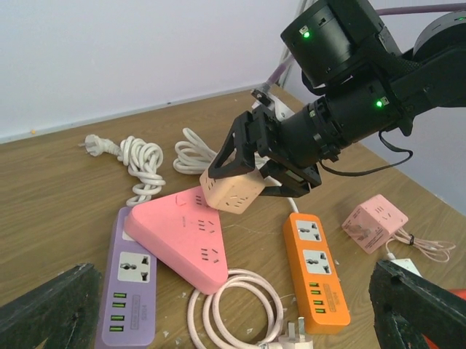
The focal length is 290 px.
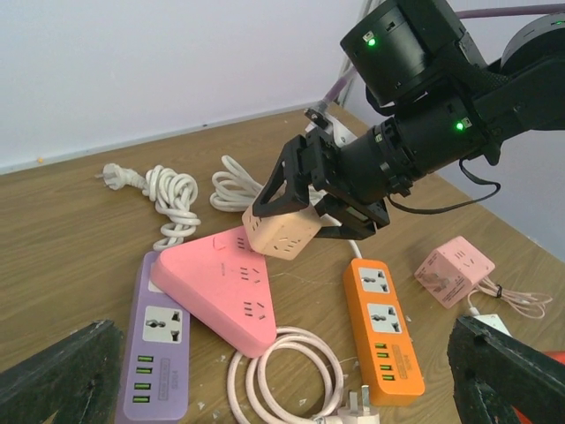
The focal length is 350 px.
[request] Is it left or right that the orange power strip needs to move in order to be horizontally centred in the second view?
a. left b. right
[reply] a
